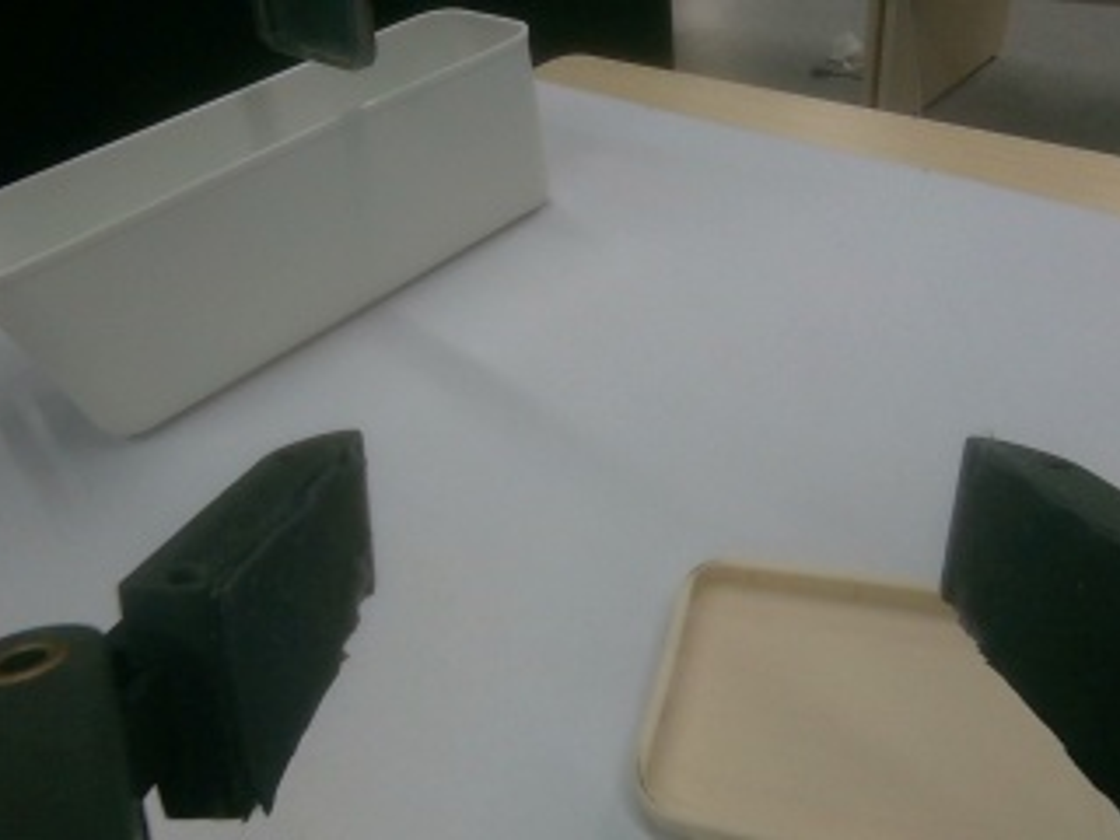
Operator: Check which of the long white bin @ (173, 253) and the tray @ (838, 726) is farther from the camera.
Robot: The long white bin.
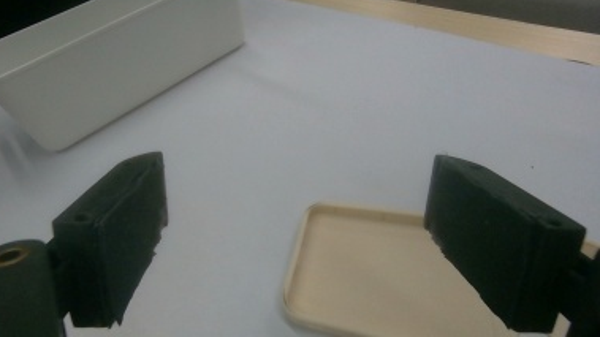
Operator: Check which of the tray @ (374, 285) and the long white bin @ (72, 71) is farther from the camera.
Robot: The long white bin.
